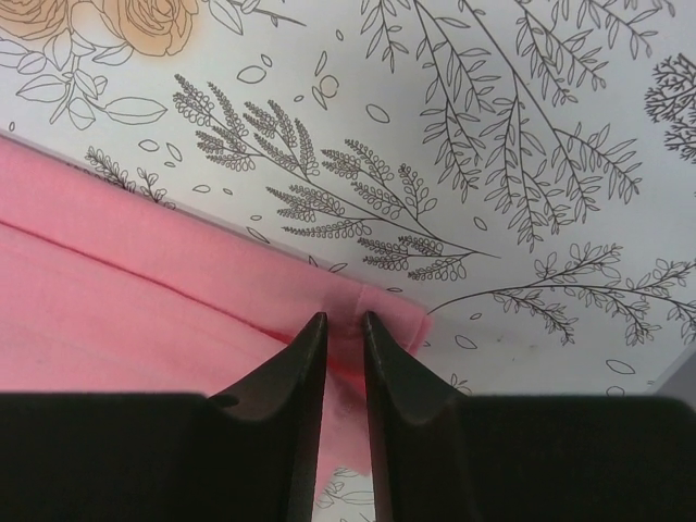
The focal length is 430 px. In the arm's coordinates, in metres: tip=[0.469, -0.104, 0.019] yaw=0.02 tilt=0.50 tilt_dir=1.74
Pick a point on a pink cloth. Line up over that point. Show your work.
Pink cloth: at (128, 296)
Going straight down, the gripper lands at: (345, 316)
Gap right in the picture ~ -0.081 m
Gap up in the picture ~ 0.004 m
Picture right, in the arm's axes = (cos(yaw), sin(yaw)) = (cos(0.02), sin(0.02)) = (1.000, 0.020)
Picture up, in the arm's axes = (-sin(yaw), cos(yaw)) = (-0.020, 1.000)
Move = gap right * picture right + gap up * picture up = -0.081 * (1.000, 0.020) + 0.004 * (-0.020, 1.000) = (-0.081, 0.002) m
Goal = tip + move = (0.469, -0.104) + (-0.081, 0.002) = (0.388, -0.102) m
Distance to move = sqrt((-0.081)**2 + 0.002**2) = 0.081 m
Lined up before the move (within 0.02 m)? 0.081 >= 0.02, so no
